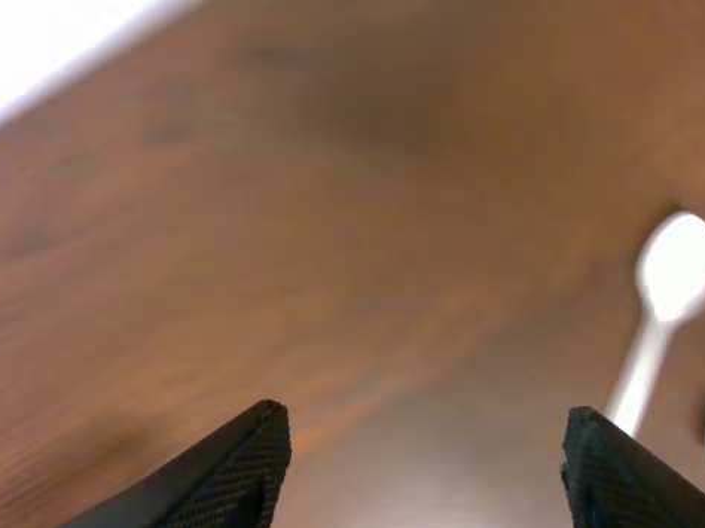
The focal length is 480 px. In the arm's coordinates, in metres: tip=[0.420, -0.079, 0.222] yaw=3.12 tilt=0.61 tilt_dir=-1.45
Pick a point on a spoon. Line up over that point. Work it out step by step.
Spoon: pixel (681, 255)
Spot straight below the gripper: (458, 379)
Gap right in the picture ≈ 0.146 m
Gap up in the picture ≈ 0.082 m
Picture right, in the arm's axes = (cos(yaw), sin(yaw)) = (cos(3.12), sin(3.12)) = (-1.000, 0.022)
Picture up, in the arm's axes = (-sin(yaw), cos(yaw)) = (-0.022, -1.000)
Move = gap right * picture right + gap up * picture up = 0.146 * (-1.000, 0.022) + 0.082 * (-0.022, -1.000) = (-0.148, -0.079) m
Target = tip + move = (0.420, -0.079) + (-0.148, -0.079) = (0.272, -0.158) m
Distance to move = sqrt((-0.148)^2 + (-0.079)^2) = 0.168 m
Lined up before moving (within 0.02 m)? 0.168 >= 0.02, so no
